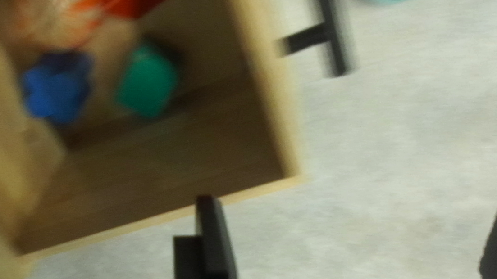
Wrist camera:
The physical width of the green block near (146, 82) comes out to 3.5 centimeters.
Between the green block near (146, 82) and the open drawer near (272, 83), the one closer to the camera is the open drawer.
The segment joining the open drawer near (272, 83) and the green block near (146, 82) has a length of 14.1 centimeters.
